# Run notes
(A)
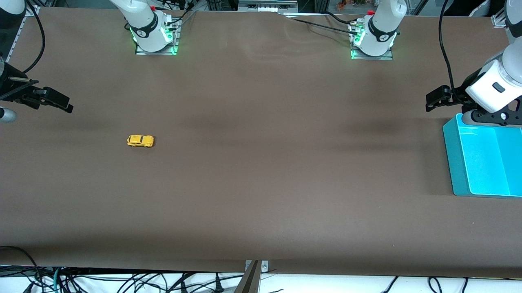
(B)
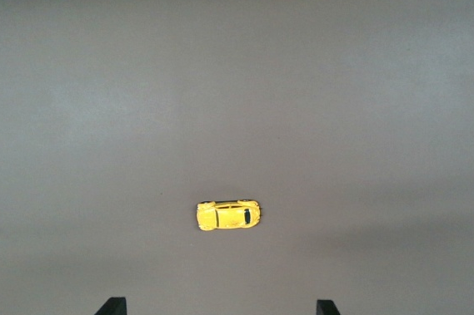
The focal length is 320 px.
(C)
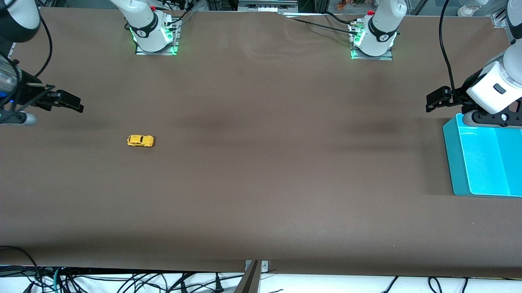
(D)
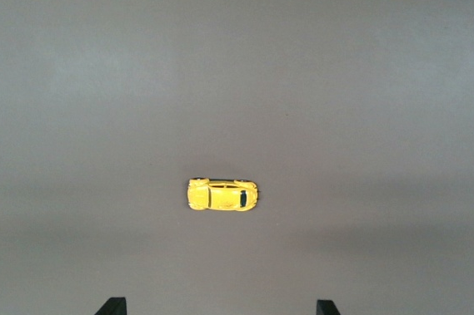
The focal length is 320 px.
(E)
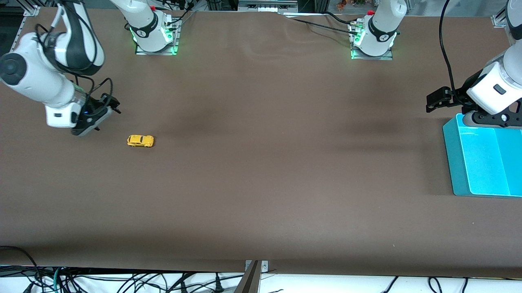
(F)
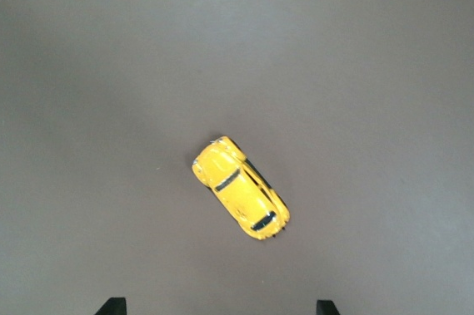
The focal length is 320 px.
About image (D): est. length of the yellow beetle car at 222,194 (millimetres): 105
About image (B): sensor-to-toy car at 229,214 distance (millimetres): 520
